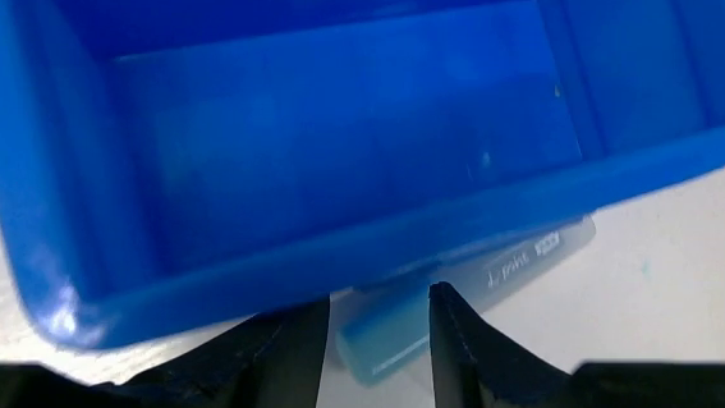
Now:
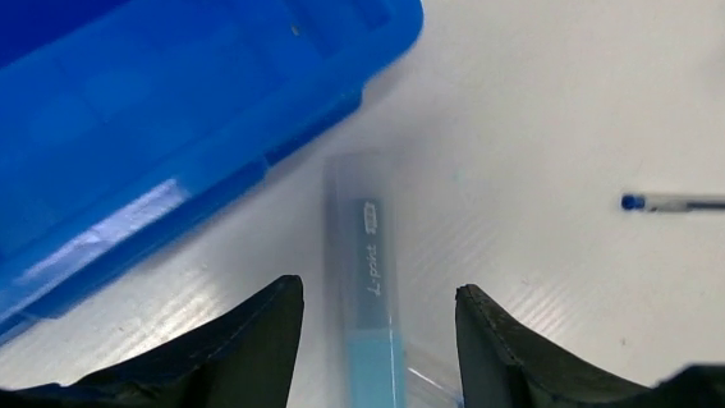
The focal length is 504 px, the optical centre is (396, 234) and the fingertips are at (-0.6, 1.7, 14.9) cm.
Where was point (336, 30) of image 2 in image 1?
[630, 111]
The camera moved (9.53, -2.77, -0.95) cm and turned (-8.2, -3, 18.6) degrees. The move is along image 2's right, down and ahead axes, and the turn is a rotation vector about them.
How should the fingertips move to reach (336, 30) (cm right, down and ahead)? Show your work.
Same point in image 1: (630, 111)
Lens distortion: small
Corrected for the turn = (630, 111) rotated by (8.2, 3, -18.6) degrees = (609, -52)
Parallax in x = 609 − 336 = 273 px
Pixels from centre = 609 − 396 = 213 px
Depth = (focal length × move right − pixels from centre × move ahead) ÷ parallax = (504 × 9.53 − 213 × (-0.95)) ÷ 273 = (4803.12 − (-202.35)) ÷ 273 = 5005.47 ÷ 273 = 18.3 cm
Right of the camera = (x − centre x) × depth ÷ focal length = (336 − 396) × 18.3 ÷ 504 = -2.2 cm
Down from the camera = (y − centre y) × depth ÷ focal length = (30 − 234) × 18.3 ÷ 504 = -7.4 cm
Offset = (right, down, depth) − fingertips = (-2.2, -7.4, 18.3) − (-0.6, 1.7, 14.9) = (-1.6, -9.1, 3.4) cm
If I closed now, would that point be between the fingertips? no
